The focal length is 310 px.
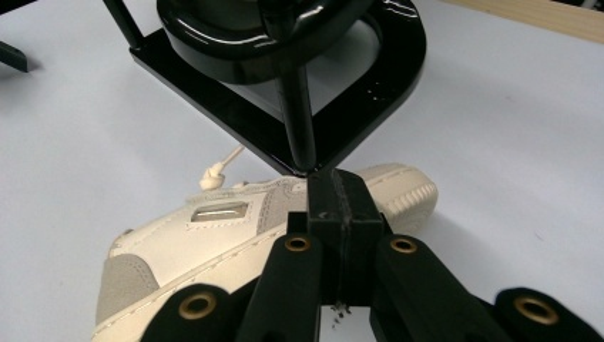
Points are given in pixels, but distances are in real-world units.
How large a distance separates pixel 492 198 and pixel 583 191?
0.170ft

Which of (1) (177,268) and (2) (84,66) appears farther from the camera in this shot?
(2) (84,66)

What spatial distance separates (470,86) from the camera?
0.799 feet

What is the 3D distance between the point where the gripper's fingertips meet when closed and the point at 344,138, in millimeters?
111

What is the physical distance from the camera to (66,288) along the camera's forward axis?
190mm

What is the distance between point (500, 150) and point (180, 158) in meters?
0.229

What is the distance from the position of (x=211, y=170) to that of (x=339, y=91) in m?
0.120

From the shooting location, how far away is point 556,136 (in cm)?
20.7

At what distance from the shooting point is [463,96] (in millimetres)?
238

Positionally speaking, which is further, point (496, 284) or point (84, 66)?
point (84, 66)

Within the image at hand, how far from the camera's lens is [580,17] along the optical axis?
269 millimetres

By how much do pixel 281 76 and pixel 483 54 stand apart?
0.212 m

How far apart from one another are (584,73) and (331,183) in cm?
26.2

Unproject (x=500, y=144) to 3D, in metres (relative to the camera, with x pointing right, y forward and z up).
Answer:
(0.135, 0.209, 0.018)

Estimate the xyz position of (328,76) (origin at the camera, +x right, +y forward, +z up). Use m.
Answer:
(0.023, 0.269, 0.082)

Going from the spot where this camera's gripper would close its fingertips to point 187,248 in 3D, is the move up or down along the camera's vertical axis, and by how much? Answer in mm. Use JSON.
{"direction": "down", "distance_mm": 25}

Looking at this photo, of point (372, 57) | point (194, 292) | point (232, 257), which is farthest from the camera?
point (372, 57)

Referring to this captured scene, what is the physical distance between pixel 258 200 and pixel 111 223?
15.4cm

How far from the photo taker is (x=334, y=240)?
0.251ft

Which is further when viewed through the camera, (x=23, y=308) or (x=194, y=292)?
(x=23, y=308)

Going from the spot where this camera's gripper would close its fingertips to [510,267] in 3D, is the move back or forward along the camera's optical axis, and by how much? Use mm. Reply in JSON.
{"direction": "forward", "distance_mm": 51}

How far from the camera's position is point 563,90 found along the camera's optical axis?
0.228 metres

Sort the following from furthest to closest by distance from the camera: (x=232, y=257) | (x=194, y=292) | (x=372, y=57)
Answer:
(x=372, y=57), (x=232, y=257), (x=194, y=292)

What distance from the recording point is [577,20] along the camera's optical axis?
268mm

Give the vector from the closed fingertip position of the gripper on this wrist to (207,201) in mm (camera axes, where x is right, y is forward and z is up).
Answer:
(-51, 28, -7)

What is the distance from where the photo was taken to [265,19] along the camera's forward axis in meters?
0.123

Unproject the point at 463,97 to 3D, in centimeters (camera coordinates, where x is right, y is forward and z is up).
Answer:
(12.5, 23.7, 5.6)
